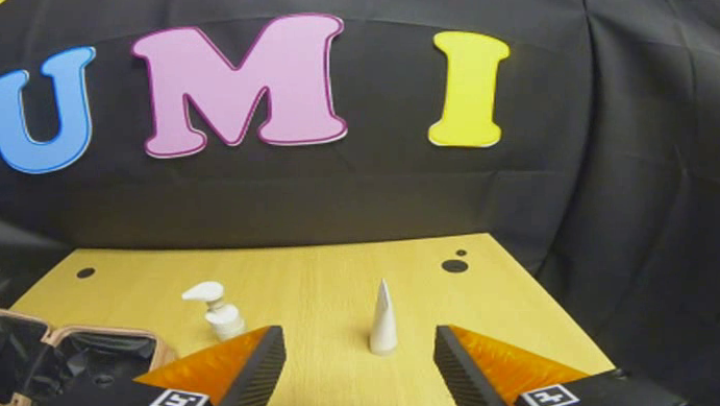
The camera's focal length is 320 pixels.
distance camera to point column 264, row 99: 47.9 cm
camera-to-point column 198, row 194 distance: 55.6 cm
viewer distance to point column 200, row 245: 62.1 cm
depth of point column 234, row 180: 55.1 cm
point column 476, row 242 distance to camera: 66.8 cm
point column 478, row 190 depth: 63.3 cm
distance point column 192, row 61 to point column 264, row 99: 15.7 cm
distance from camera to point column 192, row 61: 41.4 cm
